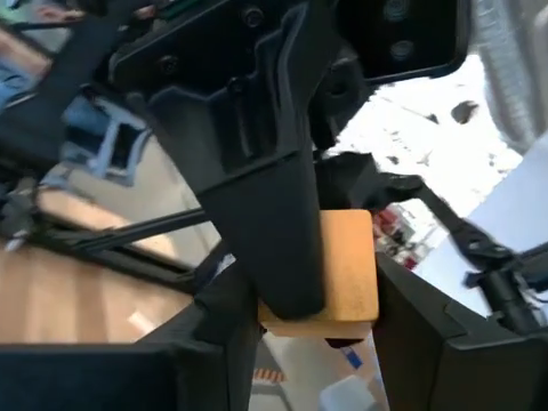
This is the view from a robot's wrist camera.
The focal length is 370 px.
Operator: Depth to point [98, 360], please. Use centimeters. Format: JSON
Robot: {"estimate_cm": 3.4}
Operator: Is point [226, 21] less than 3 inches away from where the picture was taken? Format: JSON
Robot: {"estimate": false}
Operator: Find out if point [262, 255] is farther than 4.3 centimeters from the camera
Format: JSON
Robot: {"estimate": true}
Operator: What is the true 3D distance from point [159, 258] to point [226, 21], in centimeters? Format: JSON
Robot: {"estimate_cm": 61.7}
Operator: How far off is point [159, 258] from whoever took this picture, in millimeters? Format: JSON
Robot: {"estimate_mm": 667}
